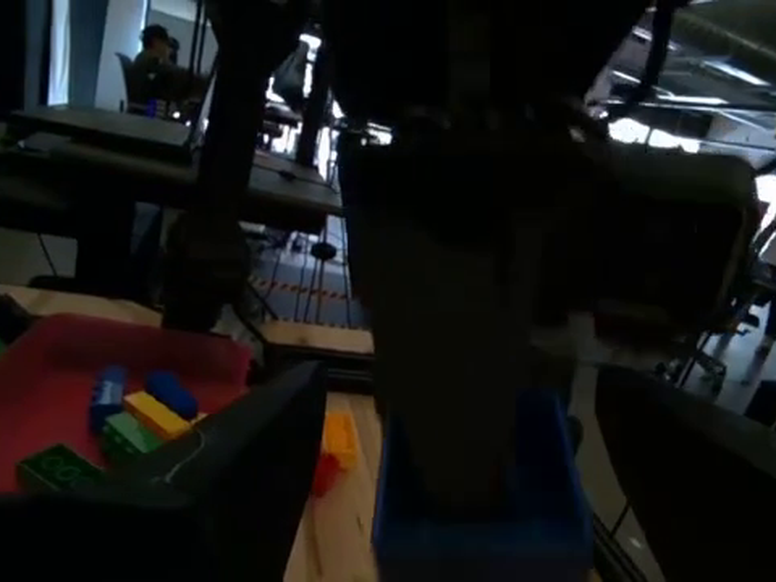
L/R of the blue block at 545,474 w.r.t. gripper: right
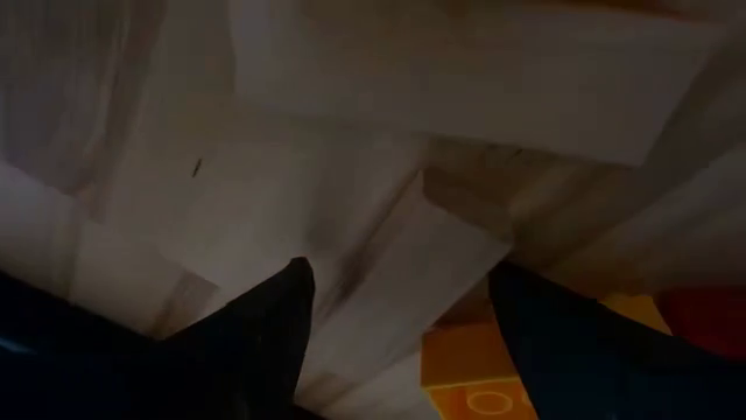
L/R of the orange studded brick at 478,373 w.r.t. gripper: right
